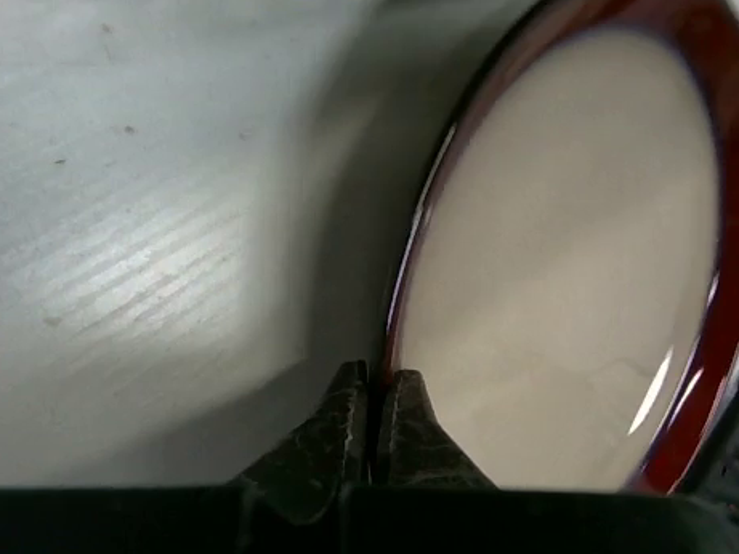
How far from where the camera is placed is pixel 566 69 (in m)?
0.187

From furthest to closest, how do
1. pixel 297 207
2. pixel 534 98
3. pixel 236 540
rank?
pixel 534 98, pixel 297 207, pixel 236 540

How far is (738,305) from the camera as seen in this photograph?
259mm

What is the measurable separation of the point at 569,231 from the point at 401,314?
90mm

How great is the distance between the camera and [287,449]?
0.095m

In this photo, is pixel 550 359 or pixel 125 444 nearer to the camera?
pixel 125 444

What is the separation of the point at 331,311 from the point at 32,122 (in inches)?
2.92

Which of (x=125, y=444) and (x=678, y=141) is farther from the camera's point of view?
(x=678, y=141)

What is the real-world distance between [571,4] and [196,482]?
14.9cm

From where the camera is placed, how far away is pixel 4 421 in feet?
0.367

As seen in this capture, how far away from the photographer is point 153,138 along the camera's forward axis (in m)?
0.125

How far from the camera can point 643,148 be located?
21.9cm

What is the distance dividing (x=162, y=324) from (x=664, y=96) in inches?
7.23

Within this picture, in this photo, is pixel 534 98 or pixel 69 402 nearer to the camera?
pixel 69 402

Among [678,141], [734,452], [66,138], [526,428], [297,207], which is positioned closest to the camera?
[66,138]

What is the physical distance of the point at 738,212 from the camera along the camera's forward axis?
0.832 feet

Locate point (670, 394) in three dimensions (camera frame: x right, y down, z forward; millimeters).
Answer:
(130, 51, 261)

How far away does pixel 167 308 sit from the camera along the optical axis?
0.424 ft

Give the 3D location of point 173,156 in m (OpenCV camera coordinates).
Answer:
(-0.038, -0.024, 0.128)

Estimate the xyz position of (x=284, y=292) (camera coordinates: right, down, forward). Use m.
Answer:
(-0.019, 0.004, 0.147)

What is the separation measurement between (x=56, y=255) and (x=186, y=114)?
3.7cm

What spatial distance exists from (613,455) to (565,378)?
0.180 feet

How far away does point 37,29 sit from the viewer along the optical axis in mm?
111
